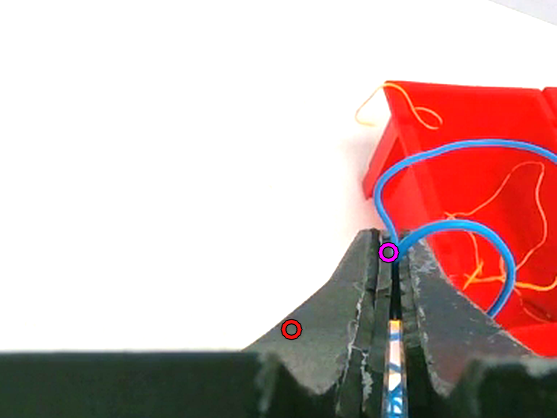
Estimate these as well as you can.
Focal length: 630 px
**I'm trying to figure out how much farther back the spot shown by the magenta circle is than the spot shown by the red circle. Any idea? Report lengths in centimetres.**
3.3

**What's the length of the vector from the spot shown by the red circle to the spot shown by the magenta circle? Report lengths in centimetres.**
3.9

